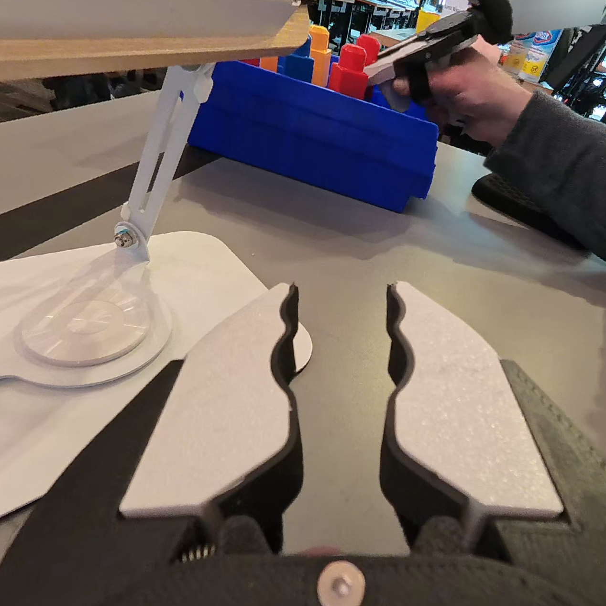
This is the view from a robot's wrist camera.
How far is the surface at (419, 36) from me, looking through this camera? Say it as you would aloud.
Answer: Four hundred forty-four millimetres.
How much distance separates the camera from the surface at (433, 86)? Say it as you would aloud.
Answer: Four hundred thirty millimetres.
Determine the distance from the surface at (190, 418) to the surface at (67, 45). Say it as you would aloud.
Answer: One hundred nine millimetres.
